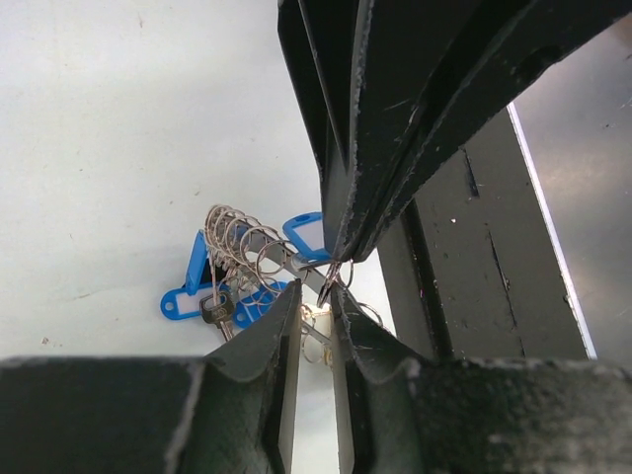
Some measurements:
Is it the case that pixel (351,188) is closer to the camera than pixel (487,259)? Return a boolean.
true
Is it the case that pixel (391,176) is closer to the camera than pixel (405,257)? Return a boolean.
true
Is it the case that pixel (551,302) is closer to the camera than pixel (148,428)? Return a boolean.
false
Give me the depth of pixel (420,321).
316 mm
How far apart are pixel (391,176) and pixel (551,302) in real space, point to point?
303 mm
